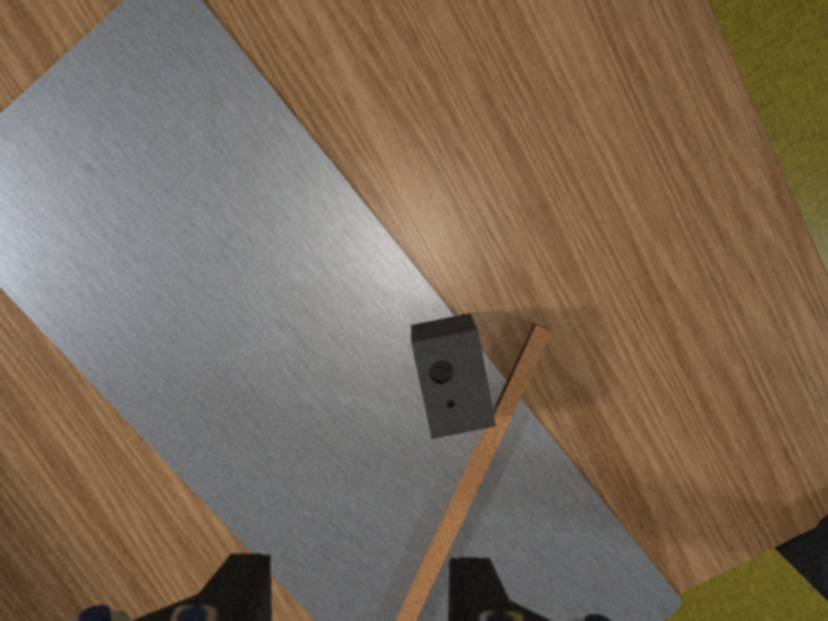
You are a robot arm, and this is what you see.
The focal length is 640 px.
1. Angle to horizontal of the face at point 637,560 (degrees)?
0°.
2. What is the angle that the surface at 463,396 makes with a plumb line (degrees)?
90°.
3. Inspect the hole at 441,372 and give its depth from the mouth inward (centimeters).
0.9 centimetres.
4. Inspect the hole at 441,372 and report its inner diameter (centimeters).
1.5 centimetres.
